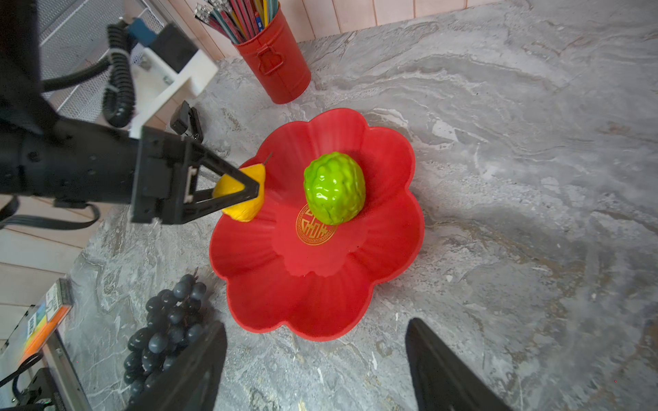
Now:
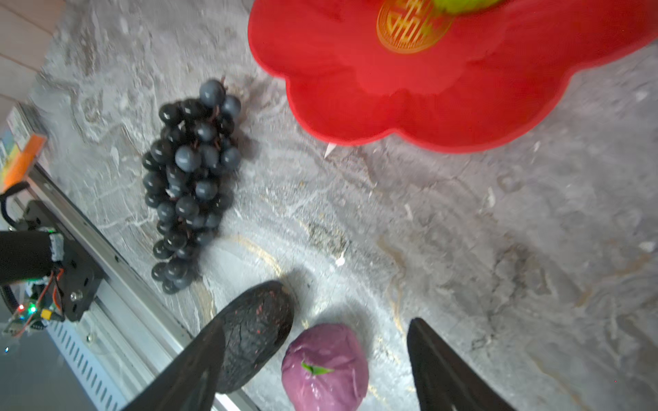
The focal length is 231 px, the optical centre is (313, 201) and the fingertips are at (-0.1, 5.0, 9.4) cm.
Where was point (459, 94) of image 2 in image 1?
[343, 276]
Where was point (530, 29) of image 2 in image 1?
[376, 235]
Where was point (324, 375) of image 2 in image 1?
out of view
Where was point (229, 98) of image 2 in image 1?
[196, 287]
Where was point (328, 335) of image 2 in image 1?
out of view
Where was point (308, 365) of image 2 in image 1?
out of view
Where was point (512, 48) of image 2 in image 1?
[370, 246]
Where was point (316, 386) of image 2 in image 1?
out of view
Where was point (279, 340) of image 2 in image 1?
out of view
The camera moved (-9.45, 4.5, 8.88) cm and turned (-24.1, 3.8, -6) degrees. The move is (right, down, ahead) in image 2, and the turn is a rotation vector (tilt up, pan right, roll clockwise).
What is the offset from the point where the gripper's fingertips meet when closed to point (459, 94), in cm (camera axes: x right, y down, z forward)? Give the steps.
In image 1: (343, 276)
Lens distortion: small
Without the rotation = (343, 276) rotated by (24.1, -3.8, 6) degrees = (324, 178)
Shift in x = 324 − 459 = -135 px
Pixels from centre = 324 − 313 = 11 px
Depth = (focal length × move right − pixels from centre × move ahead) / shift = (231 × (-9.45) − 11 × 8.88) / (-135) = (-2182.95 − 97.68) / (-135) = -2280.63 / (-135) = 16.9 cm
Right of the camera ≈ 10.7 cm
Down from the camera ≈ -7.4 cm
Offset = (right, down, depth) − fingertips = (10.7, -7.4, 16.9) − (-0.1, 5.0, 9.4) = (10.8, -12.4, 7.5) cm
Between the fingers? no
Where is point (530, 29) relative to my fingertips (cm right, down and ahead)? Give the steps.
In image 1: (376, 235)
Lens distortion: small
Without the rotation = (376, 235) rotated by (24.1, -3.8, 6) degrees = (362, 142)
Shift in x = 362 − 530 = -168 px
Pixels from centre = 362 − 313 = 49 px
Depth = (focal length × move right − pixels from centre × move ahead) / shift = (231 × (-9.45) − 49 × 8.88) / (-168) = (-2182.95 − 435.12) / (-168) = -2618.07 / (-168) = 15.6 cm
Right of the camera ≈ 14.8 cm
Down from the camera ≈ -10.9 cm
Offset = (right, down, depth) − fingertips = (14.8, -10.9, 15.6) − (-0.1, 5.0, 9.4) = (14.9, -15.9, 6.2) cm
Between the fingers? no
